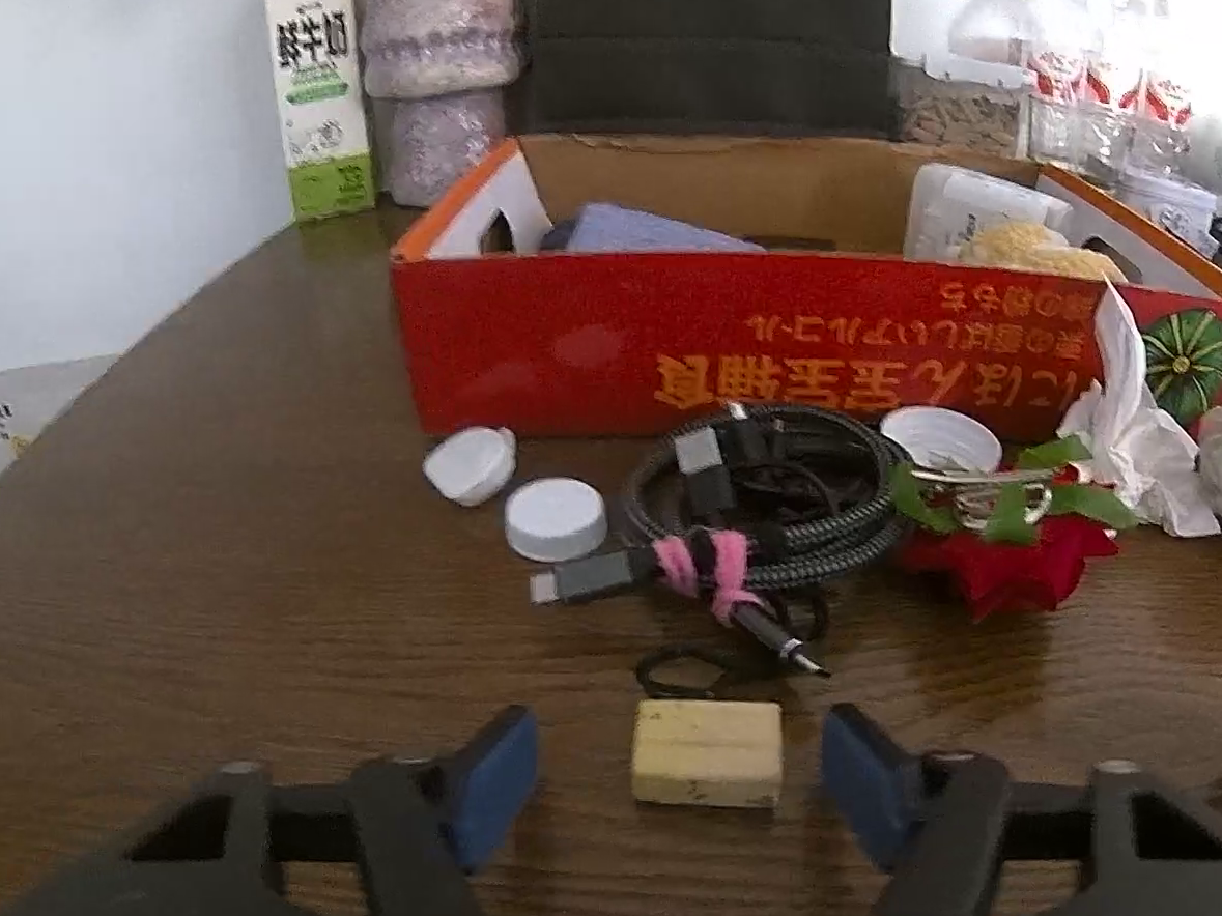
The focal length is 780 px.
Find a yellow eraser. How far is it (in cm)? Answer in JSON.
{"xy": [695, 750], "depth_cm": 16.0}
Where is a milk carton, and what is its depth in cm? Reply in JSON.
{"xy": [310, 2], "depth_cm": 44.9}
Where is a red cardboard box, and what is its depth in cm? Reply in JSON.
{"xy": [522, 339], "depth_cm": 24.7}
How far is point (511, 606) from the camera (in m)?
0.21
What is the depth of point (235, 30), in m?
0.53
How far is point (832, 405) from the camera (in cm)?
26.5
